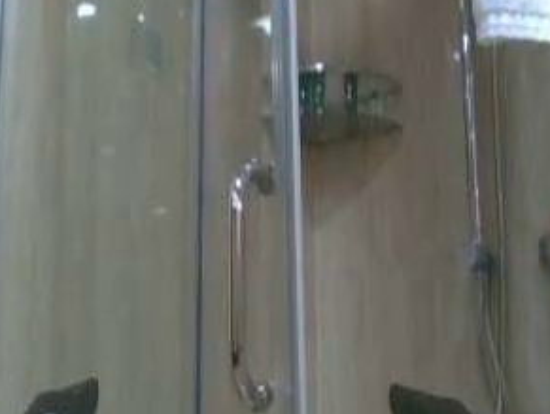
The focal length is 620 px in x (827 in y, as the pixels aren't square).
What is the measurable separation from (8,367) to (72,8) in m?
0.38

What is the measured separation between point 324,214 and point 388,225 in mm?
157

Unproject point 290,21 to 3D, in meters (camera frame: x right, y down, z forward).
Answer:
(0.013, -0.128, 0.567)

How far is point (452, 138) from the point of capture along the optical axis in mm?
1288

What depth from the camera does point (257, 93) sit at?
1.861 feet

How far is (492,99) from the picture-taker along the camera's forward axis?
4.101 ft

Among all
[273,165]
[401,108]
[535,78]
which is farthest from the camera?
[401,108]

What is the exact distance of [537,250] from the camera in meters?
1.18

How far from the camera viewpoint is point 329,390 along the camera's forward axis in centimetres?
136.6

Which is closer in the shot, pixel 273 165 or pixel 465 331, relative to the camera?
pixel 273 165

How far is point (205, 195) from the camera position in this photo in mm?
557

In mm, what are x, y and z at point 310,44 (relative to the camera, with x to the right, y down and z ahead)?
(84, -300, 1515)

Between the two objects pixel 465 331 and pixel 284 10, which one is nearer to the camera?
pixel 284 10

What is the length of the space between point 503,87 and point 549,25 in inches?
30.65

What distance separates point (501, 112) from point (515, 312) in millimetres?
292

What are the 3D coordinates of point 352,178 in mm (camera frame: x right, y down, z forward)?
(171, -50, 1407)

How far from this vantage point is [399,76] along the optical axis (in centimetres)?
137.4

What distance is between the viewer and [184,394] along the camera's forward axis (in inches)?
21.30

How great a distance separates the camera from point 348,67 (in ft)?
4.53

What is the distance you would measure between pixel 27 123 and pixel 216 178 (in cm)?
37.7

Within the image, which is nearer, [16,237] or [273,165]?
[273,165]

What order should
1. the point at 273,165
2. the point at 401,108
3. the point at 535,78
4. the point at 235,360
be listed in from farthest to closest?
the point at 401,108, the point at 535,78, the point at 273,165, the point at 235,360

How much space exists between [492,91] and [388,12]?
281mm
